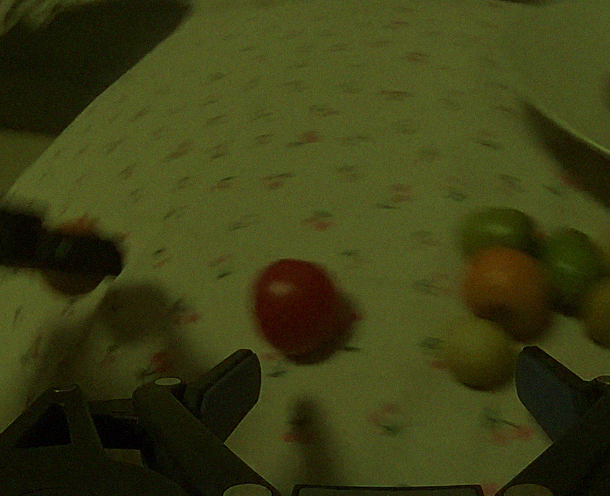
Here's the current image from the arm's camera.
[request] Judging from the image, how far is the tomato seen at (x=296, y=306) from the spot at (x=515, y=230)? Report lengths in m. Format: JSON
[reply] {"estimate_m": 0.094}
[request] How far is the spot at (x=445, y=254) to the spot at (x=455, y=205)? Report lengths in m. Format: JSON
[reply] {"estimate_m": 0.030}
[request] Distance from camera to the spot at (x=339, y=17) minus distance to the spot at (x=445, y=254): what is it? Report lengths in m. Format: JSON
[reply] {"estimate_m": 0.183}
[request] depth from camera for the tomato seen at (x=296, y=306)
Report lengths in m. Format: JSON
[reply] {"estimate_m": 0.183}
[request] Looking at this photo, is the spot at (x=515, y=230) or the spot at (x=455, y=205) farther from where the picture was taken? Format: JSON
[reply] {"estimate": "spot at (x=455, y=205)"}
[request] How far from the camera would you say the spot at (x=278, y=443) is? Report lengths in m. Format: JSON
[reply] {"estimate_m": 0.174}
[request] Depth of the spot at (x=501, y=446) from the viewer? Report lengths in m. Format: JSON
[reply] {"estimate_m": 0.150}
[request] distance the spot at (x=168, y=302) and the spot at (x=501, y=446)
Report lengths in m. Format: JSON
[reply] {"estimate_m": 0.166}
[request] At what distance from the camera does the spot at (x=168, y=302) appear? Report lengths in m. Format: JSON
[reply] {"estimate_m": 0.233}
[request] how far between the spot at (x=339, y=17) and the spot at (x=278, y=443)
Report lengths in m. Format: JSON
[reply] {"estimate_m": 0.355}
